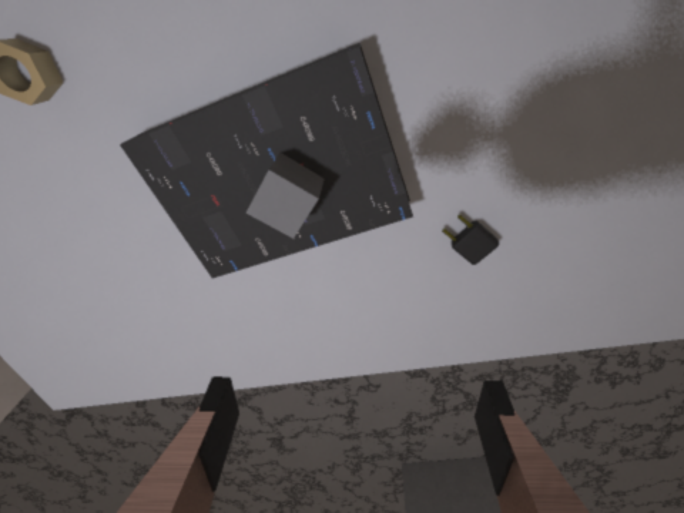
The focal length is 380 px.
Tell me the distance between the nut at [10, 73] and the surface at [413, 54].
0.308 m
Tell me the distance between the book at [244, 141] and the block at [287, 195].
0.060 m
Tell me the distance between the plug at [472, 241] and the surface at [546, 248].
0.081 m
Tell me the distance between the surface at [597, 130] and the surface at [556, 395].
1.961 m
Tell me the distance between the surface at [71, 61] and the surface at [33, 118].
0.066 m
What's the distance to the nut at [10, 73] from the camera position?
0.306 m
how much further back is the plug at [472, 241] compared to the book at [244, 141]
0.052 m
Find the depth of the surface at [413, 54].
0.285 m
